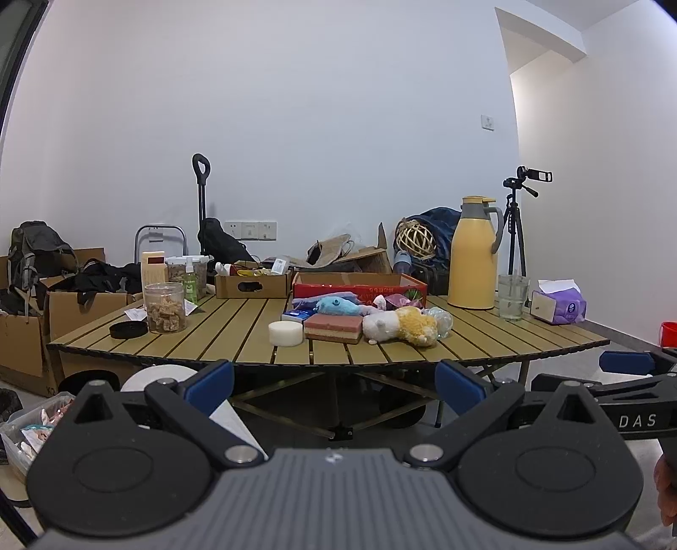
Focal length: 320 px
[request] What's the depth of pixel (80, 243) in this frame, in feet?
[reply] 4.4
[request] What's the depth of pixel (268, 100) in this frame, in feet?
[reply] 4.6
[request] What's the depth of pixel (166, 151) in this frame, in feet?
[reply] 4.5
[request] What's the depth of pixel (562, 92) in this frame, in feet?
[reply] 6.4
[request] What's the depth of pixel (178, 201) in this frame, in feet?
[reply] 4.6
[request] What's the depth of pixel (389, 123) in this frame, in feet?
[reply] 4.8
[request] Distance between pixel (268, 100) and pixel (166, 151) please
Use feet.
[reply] 1.9
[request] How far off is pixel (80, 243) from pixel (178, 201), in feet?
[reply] 2.3
